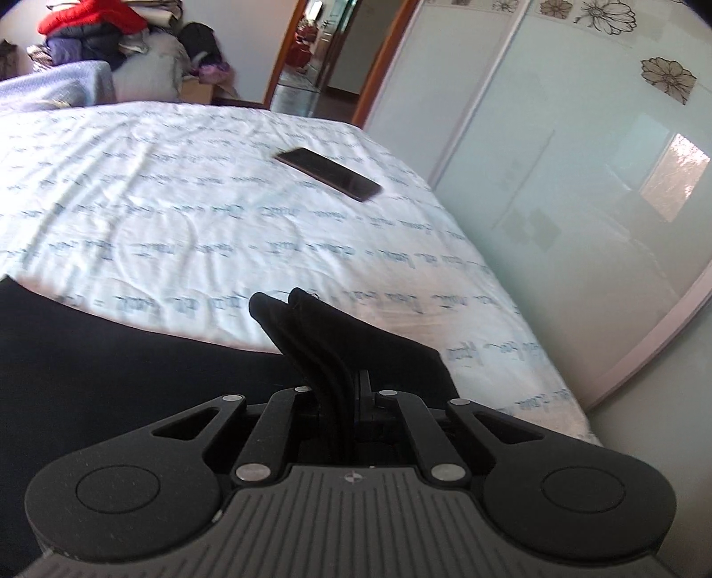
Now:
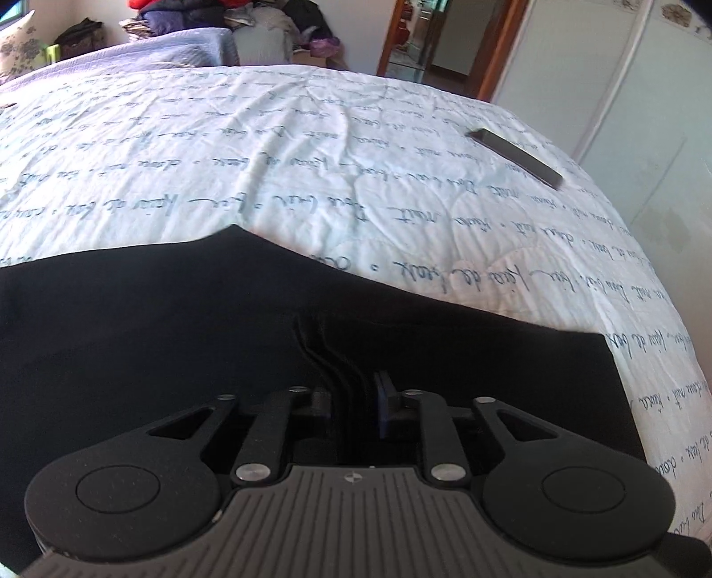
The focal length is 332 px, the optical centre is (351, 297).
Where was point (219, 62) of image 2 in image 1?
[92, 98]
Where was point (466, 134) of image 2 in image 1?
[274, 156]
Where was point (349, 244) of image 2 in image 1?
[87, 283]
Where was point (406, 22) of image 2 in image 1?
[309, 45]
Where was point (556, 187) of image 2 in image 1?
[366, 198]
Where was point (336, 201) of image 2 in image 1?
[91, 244]
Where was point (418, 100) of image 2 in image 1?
[240, 127]
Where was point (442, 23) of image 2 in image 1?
[341, 44]
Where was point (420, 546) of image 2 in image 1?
on the gripper
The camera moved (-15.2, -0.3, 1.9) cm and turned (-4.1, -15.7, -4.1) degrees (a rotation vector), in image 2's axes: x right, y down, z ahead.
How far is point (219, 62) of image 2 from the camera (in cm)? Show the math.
Match in image 1: (92, 98)
Lens distortion: too large to triangulate
Depth ≈ 76.0 cm
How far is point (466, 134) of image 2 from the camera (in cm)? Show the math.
Match in image 1: (274, 156)
Lens distortion: too large to triangulate
Depth ≈ 43.7 cm
